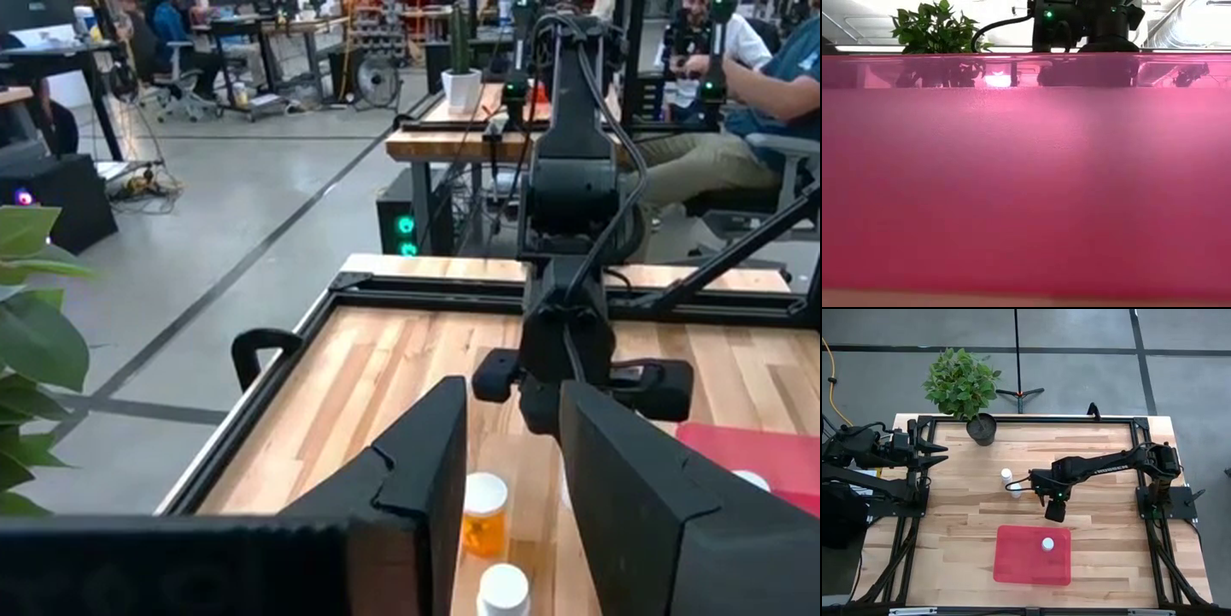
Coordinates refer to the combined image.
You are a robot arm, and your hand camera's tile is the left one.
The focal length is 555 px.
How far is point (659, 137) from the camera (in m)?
2.019
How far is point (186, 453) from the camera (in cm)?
184.6
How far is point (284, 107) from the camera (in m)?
6.109
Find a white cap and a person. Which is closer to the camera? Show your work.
White cap: pixel (501, 589), depth ≈ 40.5 cm
Person: pixel (793, 86), depth ≈ 177.4 cm
Compare the depths: 40.5 < 177.4
Closer: white cap
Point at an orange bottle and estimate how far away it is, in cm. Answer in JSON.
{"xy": [485, 511], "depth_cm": 47.2}
